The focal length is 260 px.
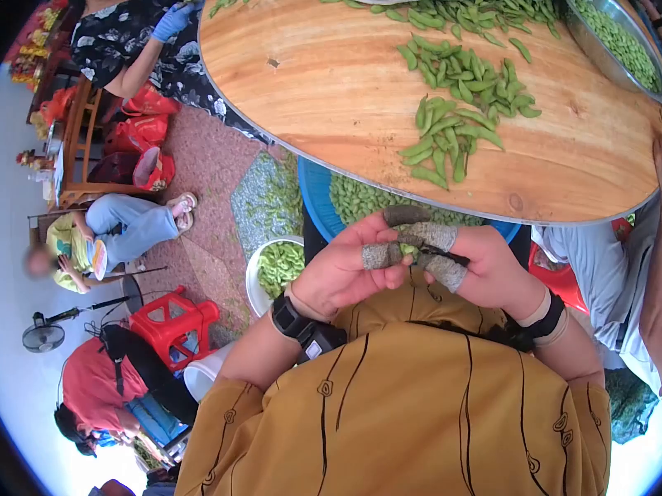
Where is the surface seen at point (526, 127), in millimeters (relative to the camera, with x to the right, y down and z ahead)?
(227, -141, 208)

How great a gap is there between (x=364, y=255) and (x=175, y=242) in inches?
63.21

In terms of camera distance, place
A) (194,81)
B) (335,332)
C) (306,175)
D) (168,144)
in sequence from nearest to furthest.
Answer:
(335,332) < (306,175) < (194,81) < (168,144)

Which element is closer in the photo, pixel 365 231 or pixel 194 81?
pixel 365 231

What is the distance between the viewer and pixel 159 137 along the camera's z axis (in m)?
1.297

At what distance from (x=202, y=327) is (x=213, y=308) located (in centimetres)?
15.4

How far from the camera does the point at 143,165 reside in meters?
1.209

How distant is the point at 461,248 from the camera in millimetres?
192

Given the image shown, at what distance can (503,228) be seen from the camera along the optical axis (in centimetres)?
36.9

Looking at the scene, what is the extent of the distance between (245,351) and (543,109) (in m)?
0.482

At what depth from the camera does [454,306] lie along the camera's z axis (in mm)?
277

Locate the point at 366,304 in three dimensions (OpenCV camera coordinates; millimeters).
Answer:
(44, 71, 315)

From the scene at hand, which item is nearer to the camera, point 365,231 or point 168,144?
point 365,231

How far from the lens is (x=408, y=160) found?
255 mm

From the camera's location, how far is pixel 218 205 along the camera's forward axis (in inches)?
51.11

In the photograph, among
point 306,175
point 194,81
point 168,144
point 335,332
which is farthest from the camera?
point 168,144

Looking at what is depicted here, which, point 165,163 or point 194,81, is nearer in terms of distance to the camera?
point 194,81

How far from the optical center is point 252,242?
1237mm

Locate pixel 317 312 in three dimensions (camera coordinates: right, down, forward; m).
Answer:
(-0.016, 0.070, 0.272)

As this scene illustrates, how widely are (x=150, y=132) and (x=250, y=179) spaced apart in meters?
0.921

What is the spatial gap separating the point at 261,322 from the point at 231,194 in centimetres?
112.9

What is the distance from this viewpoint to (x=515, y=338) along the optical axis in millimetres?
203

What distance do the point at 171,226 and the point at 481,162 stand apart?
1.477m
